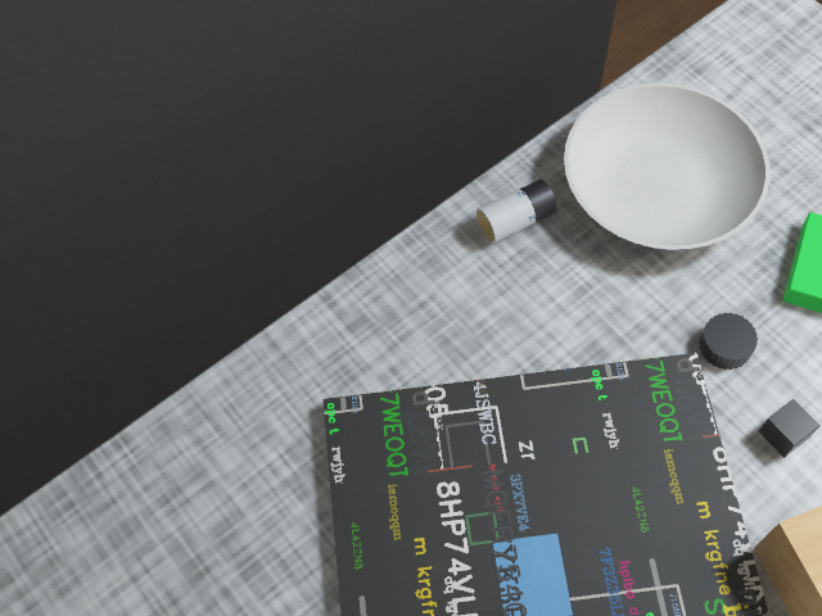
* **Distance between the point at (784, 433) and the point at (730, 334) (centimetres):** 7
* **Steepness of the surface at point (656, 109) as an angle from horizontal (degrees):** 45
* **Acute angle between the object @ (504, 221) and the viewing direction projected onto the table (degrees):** 66
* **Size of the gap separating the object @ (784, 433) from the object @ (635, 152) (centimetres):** 11
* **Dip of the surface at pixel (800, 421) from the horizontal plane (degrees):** 0
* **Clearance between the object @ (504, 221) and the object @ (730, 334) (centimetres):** 13
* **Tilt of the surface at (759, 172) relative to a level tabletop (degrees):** 55
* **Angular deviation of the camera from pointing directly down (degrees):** 28
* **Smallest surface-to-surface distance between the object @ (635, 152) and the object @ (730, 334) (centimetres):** 5
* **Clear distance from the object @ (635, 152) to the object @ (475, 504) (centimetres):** 7
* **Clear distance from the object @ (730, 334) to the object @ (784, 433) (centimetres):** 4
